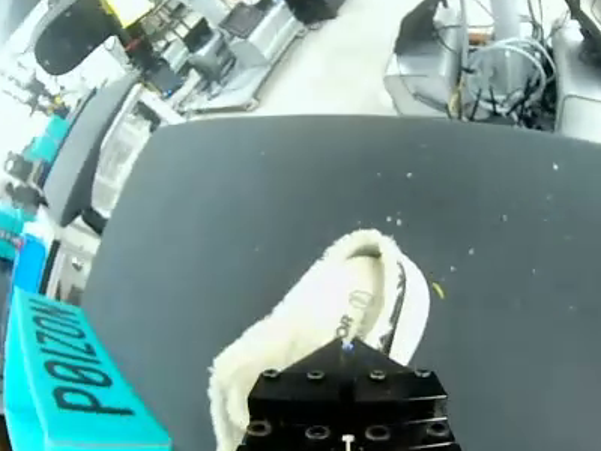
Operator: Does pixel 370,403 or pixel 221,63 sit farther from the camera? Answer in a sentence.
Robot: Looking at pixel 370,403 and pixel 221,63, the one further back is pixel 221,63.
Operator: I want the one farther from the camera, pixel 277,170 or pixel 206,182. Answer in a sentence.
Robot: Measured from the camera, the farther of pixel 277,170 and pixel 206,182 is pixel 206,182.
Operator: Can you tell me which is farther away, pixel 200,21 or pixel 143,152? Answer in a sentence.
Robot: Of the pair pixel 200,21 and pixel 143,152, the one farther out is pixel 200,21.
